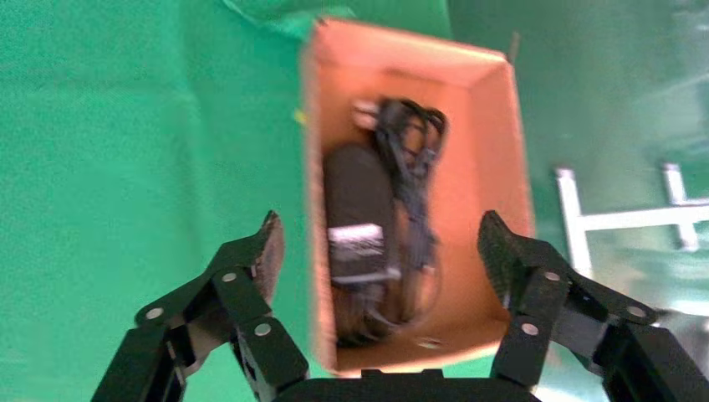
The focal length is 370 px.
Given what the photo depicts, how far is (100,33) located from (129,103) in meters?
0.05

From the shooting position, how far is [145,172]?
0.780 feet

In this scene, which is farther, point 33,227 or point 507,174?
point 507,174

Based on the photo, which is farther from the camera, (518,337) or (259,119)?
(259,119)

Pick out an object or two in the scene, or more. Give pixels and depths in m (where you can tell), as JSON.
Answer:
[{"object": "black mouse", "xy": [358, 213], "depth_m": 0.269}, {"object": "looped power cord", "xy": [410, 155]}, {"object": "brown cardboard box", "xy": [493, 167], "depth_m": 0.339}]

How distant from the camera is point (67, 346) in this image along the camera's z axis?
0.21 m

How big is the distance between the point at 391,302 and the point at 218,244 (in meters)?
0.14

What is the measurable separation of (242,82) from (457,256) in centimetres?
23.3

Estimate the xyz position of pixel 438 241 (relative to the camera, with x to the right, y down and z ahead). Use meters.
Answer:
(0.072, 0.032, 0.324)

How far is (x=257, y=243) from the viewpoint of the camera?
0.414 ft

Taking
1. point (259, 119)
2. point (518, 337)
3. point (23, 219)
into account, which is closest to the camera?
point (518, 337)

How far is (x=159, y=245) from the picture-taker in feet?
0.77

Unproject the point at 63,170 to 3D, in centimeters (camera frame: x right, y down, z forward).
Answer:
(-17.8, -2.1, 22.0)

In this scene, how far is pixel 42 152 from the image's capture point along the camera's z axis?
21.7 centimetres

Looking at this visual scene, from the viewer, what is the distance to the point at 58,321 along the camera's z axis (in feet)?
0.69

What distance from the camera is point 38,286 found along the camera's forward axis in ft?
0.68

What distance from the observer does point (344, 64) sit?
1.006 feet

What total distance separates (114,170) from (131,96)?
0.168 feet
